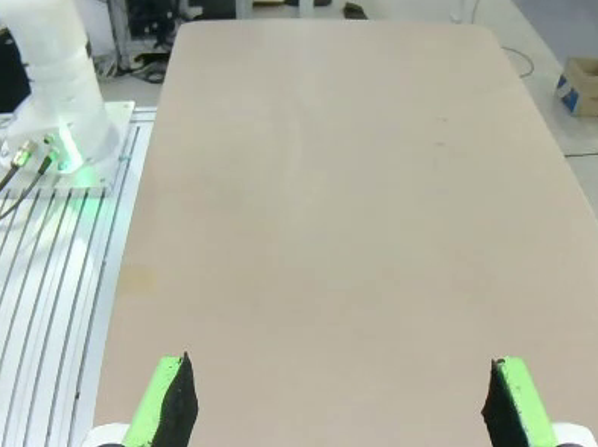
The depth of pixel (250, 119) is 78 centimeters.
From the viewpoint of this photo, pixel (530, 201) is 67 centimeters away.
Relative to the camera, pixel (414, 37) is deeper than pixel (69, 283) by 21 centimeters.
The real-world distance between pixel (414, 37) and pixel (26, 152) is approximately 72 centimeters.
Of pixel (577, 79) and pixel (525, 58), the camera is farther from pixel (525, 58).
